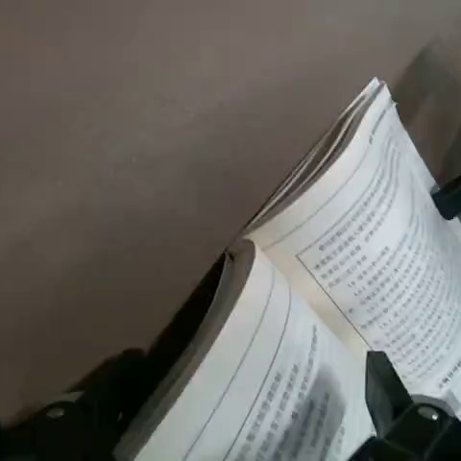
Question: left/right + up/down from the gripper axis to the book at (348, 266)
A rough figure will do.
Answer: 0.04 metres to the right, then 0.03 metres up

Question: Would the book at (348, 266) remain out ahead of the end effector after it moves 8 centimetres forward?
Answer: No

